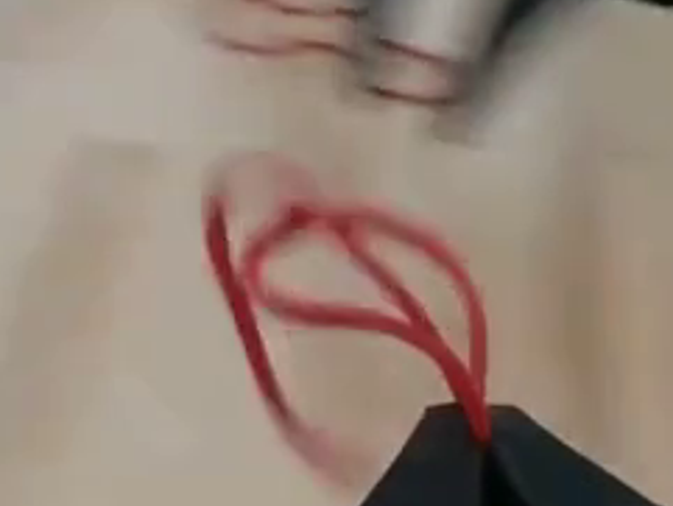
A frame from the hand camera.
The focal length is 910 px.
distance from camera to the point at (233, 482)? Roughly is fine. Answer: Approx. 33 cm.
How far back from the point at (12, 322) is the point at (68, 37) along the optical axis? Roughly is fine. Answer: Approx. 11 cm.
For the log: distance between the point at (96, 211) and the point at (68, 37)? Roughly is fine. Answer: Approx. 12 cm.
How far away from the viewer does the point at (79, 250) sit? Roughly is fine. Answer: Approx. 40 cm.
